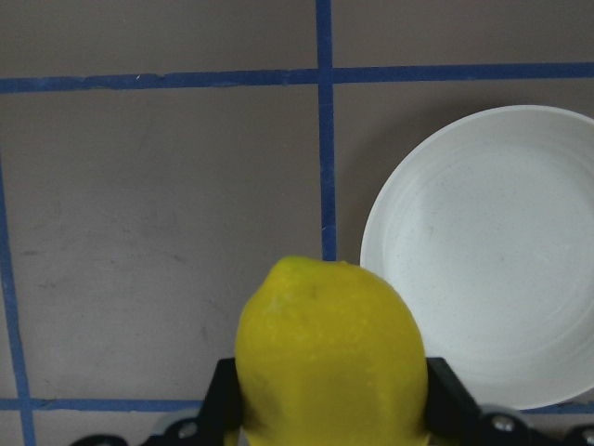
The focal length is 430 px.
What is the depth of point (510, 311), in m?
0.303
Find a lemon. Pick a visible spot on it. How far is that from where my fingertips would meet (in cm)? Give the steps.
Where the fingertips would meet: pixel (330, 378), depth ≈ 16.0 cm
Lemon: pixel (330, 362), depth ≈ 12.6 cm
Forward = object depth - fingertip depth = 12.6 - 16.0 = -3.4 cm
Right of the fingertips ≈ -0.2 cm
Down from the fingertips ≈ -1.7 cm
Total distance = √(forward² + right² + down²) = √((-3.4)² + (-0.2)² + (-1.7)²) = 3.8 cm
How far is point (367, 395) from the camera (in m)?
0.126
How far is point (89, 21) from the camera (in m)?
0.291
